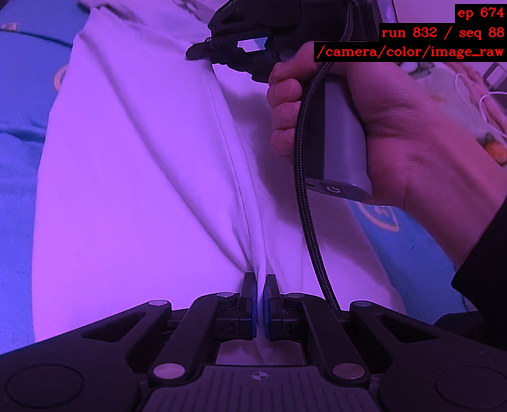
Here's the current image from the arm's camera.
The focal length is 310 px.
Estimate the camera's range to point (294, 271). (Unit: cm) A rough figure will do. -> 19 centimetres.
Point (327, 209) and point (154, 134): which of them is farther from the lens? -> Point (327, 209).
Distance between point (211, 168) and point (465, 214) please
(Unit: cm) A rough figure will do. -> 17 centimetres.
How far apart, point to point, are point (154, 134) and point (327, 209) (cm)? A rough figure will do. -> 15 centimetres.
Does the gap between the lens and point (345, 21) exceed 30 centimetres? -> No.
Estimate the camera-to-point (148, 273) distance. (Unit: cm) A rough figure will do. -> 16 centimetres.
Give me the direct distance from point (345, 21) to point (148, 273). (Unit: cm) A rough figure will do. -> 20 centimetres.
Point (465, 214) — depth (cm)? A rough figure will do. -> 14 centimetres.
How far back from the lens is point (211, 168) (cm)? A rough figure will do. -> 21 centimetres.
